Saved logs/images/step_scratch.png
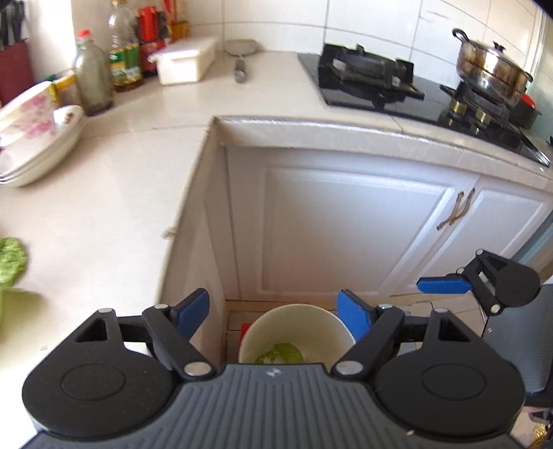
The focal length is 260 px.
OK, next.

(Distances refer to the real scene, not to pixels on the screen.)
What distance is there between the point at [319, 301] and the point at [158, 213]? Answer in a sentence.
Between the point at [319, 301] and the point at [158, 213], the distance is 83.8 cm.
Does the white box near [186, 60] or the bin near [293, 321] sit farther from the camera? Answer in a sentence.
Looking at the white box near [186, 60] and the bin near [293, 321], the one further back is the bin.
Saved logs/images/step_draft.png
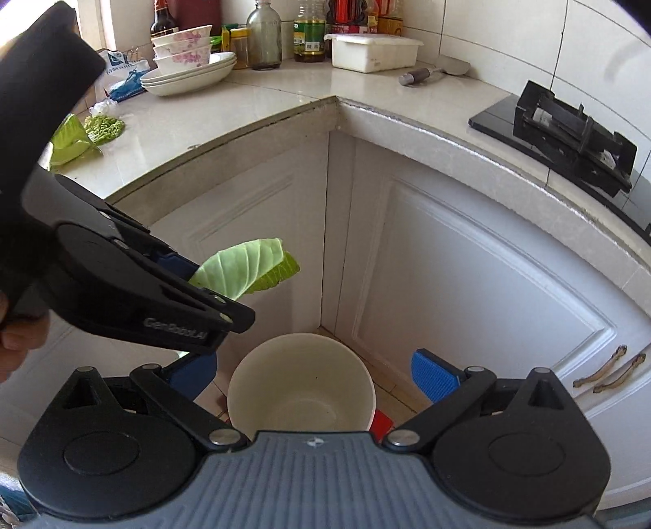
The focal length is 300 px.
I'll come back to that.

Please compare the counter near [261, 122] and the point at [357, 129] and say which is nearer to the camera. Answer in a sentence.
Of the two, the counter near [261, 122] and the point at [357, 129], the one nearest the camera is the counter near [261, 122].
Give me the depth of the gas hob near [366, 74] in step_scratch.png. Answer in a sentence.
The gas hob near [366, 74] in step_scratch.png sits 50.4 cm from the camera.
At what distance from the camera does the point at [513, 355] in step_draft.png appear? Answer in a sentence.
The distance between the lens and the point at [513, 355] in step_draft.png is 46.6 cm.
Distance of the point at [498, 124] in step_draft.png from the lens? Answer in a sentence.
The point at [498, 124] in step_draft.png has a depth from the camera of 32.6 cm.
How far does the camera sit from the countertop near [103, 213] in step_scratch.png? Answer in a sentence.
Relative to the camera, the countertop near [103, 213] in step_scratch.png sits at a depth of 21.4 cm.
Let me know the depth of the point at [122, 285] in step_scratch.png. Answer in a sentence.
The depth of the point at [122, 285] in step_scratch.png is 17.0 cm.
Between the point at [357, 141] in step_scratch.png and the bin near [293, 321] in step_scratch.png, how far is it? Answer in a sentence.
The Euclidean distance from the bin near [293, 321] in step_scratch.png to the point at [357, 141] in step_scratch.png measures 42.6 cm.
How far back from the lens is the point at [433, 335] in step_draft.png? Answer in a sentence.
The z-distance from the camera to the point at [433, 335] in step_draft.png is 61.4 cm.
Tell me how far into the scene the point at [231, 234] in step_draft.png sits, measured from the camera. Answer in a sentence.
From where the picture was taken, the point at [231, 234] in step_draft.png is about 45.2 cm away.
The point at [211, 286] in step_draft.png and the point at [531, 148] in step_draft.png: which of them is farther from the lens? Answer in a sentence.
Of the point at [211, 286] in step_draft.png and the point at [531, 148] in step_draft.png, the one sitting further away is the point at [531, 148] in step_draft.png.
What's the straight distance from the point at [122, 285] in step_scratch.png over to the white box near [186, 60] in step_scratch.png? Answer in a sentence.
Between the point at [122, 285] in step_scratch.png and the white box near [186, 60] in step_scratch.png, the distance is 44.8 cm.
